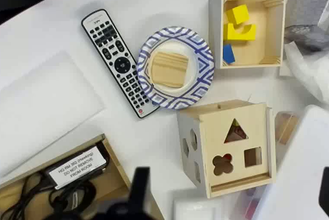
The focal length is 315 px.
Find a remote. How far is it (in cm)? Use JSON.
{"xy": [104, 42], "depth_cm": 56.5}
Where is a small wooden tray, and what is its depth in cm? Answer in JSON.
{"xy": [216, 34], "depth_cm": 59.8}
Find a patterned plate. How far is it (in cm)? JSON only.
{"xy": [204, 69], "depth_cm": 61.9}
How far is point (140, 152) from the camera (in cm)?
65.0
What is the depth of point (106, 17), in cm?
55.6
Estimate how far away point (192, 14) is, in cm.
61.1
